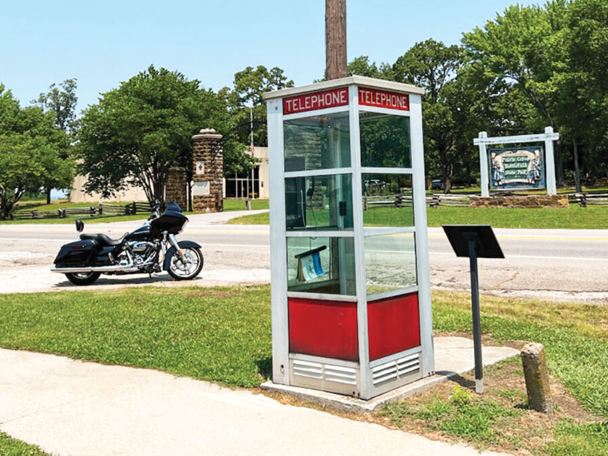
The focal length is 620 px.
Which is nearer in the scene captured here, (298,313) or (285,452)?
(285,452)

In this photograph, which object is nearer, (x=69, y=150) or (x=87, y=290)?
(x=87, y=290)

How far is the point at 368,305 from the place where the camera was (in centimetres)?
461

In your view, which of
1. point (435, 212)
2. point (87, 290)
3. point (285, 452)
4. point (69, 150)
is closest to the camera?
point (285, 452)

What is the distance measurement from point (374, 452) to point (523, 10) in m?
61.7

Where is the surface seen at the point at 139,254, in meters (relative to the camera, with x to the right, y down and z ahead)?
(-3.12, 0.50, 11.89)

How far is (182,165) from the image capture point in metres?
41.1

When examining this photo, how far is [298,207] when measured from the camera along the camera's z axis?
4958mm

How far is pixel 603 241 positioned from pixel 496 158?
15.8 metres

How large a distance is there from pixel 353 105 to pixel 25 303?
23.5 feet

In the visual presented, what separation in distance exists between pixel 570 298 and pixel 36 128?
62.4 metres

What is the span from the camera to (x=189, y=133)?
3834cm

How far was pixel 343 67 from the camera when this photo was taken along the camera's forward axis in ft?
26.7

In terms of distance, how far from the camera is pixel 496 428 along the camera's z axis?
161 inches

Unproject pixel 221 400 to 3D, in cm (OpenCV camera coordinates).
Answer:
(-65, 136, 491)

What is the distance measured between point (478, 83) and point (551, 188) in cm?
3153

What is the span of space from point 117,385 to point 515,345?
12.8 feet

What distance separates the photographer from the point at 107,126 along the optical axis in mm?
37505

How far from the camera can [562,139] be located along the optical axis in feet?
199

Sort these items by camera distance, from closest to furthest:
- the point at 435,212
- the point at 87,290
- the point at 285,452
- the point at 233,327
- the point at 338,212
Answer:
the point at 285,452, the point at 338,212, the point at 233,327, the point at 87,290, the point at 435,212

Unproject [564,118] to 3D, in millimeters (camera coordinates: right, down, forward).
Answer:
(19178, -8037, 45624)

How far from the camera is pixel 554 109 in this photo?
47.1m

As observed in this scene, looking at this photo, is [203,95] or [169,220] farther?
[203,95]
